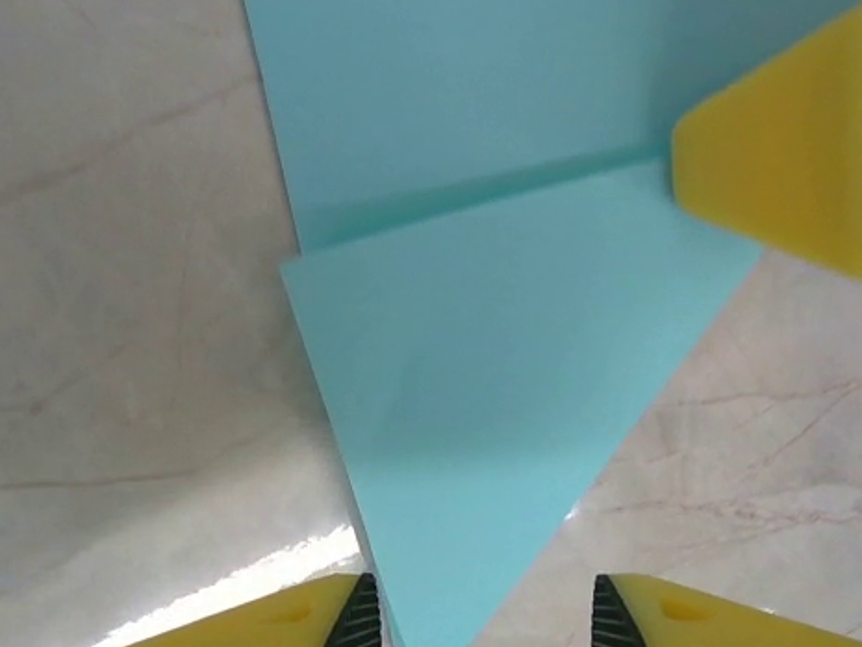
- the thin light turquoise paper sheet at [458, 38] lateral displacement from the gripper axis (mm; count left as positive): 4
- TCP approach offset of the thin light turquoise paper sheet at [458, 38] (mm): 71
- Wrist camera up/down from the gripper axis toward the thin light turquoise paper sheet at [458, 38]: up
